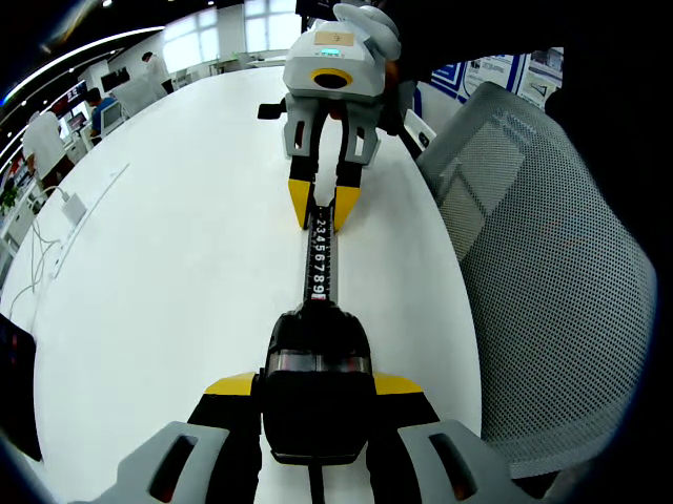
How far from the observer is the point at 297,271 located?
19.2 centimetres

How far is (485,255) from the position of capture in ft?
0.69

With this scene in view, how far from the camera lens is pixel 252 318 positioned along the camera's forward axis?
166 mm

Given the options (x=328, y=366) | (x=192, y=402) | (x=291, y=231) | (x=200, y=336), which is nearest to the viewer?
(x=328, y=366)

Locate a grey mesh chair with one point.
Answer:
[547,264]

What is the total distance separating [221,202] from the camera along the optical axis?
235 millimetres

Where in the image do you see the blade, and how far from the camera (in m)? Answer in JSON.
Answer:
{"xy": [318, 257], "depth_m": 0.188}

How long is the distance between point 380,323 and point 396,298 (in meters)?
0.03

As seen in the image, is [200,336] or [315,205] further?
[315,205]

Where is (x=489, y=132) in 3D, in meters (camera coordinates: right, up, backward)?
(0.237, 0.190, -0.214)

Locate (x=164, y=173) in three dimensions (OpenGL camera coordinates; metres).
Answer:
(-0.264, 0.148, -0.275)

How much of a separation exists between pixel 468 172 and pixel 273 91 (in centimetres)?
60.5

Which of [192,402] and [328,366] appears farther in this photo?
[192,402]

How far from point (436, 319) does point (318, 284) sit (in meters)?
0.11

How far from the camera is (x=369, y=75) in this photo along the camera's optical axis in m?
0.11

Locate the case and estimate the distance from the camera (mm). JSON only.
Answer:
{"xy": [317, 368], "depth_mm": 80}

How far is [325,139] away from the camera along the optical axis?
0.33 meters

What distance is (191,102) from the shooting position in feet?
1.76

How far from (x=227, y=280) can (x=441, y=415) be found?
0.21 m

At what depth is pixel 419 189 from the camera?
0.27 m
